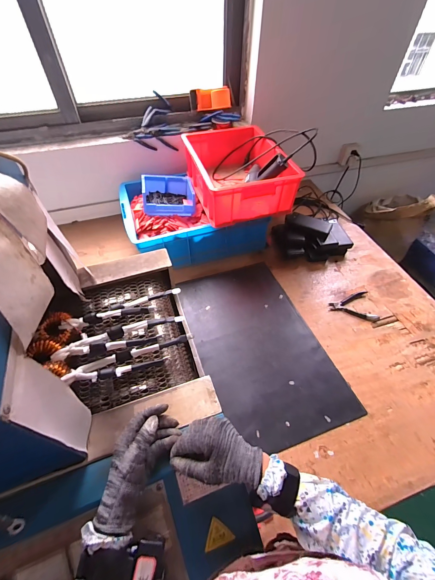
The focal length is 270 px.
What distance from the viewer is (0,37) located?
0.927 meters

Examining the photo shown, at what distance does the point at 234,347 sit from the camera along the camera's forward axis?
78.6cm

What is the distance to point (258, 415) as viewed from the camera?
0.659 metres

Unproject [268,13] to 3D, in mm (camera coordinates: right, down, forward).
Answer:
(159, -867, 844)

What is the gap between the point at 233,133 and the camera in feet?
3.372

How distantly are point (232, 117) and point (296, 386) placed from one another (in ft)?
3.258

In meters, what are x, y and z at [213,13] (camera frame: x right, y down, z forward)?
(-0.013, -0.928, 0.904)

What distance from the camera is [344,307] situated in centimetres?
85.3

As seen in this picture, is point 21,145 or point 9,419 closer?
point 9,419

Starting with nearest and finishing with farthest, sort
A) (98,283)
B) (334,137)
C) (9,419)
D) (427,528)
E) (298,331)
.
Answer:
(9,419)
(98,283)
(298,331)
(427,528)
(334,137)

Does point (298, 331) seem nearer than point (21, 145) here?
Yes

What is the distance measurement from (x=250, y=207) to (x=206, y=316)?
37.4 cm

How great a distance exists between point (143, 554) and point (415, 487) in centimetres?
56.6

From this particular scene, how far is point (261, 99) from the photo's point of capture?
39.99 inches

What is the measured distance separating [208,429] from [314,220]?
2.799 ft

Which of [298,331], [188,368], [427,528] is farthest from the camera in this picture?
[427,528]

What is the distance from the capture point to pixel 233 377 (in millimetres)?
725

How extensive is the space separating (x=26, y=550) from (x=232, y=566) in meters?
0.278

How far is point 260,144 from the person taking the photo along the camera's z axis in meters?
0.996

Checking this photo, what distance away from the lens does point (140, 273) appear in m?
0.661

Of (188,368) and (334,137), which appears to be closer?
(188,368)

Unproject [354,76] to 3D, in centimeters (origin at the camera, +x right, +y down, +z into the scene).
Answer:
(67.0, -104.1, 131.3)

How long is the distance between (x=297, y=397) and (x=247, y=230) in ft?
1.845
